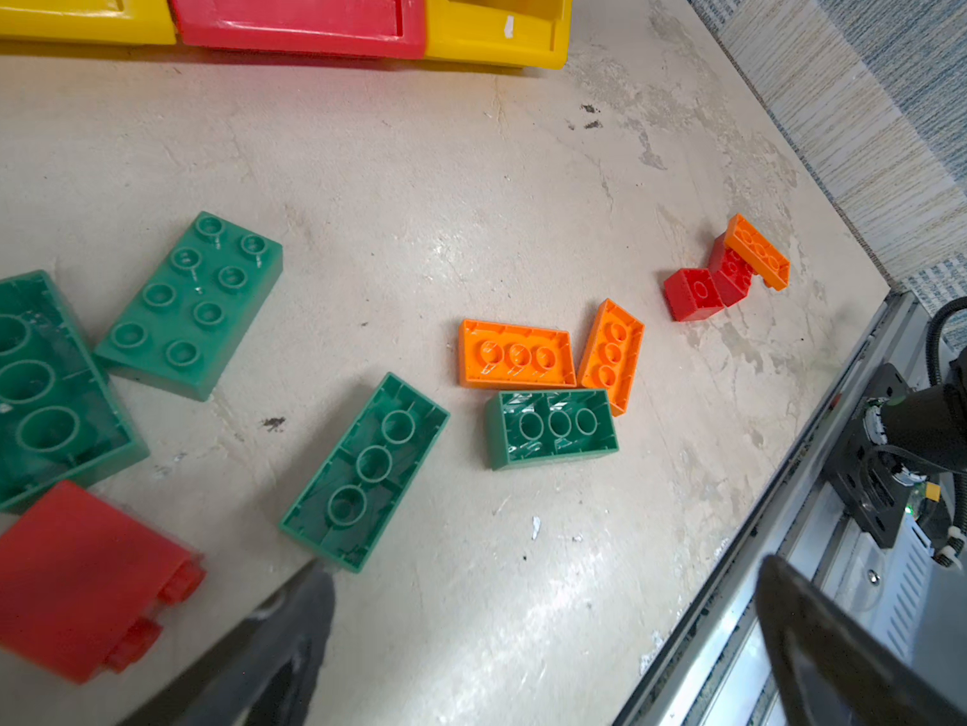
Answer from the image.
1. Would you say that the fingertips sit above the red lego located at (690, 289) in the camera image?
no
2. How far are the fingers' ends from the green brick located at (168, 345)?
~5.8 inches
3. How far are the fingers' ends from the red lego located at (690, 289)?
~9.8 inches
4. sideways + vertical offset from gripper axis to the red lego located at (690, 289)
4.2 inches to the right; 1.0 inches down
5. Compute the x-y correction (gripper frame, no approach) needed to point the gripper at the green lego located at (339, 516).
2.9 inches to the left; 1.7 inches down
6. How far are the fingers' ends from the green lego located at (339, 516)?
~4.0 inches
